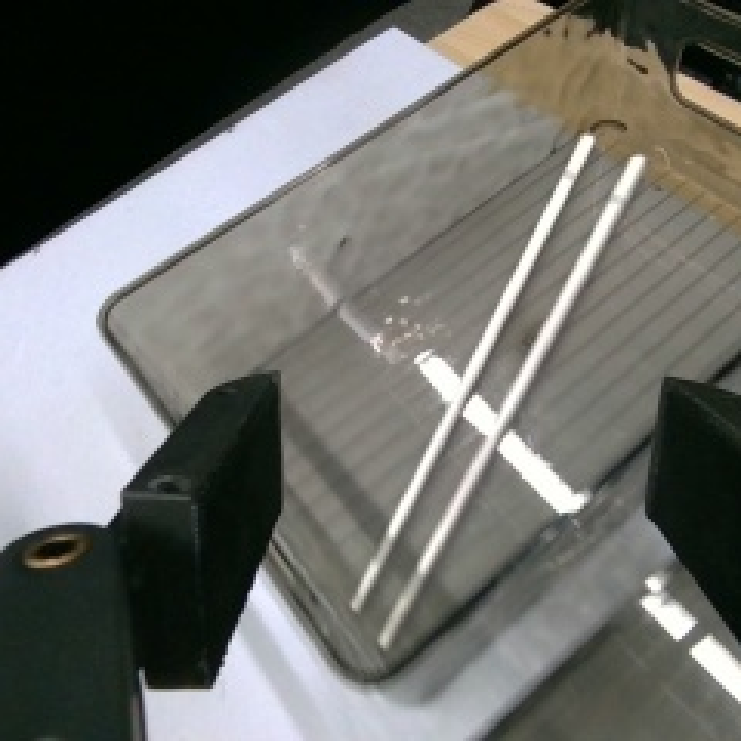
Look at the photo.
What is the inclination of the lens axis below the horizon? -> 57°
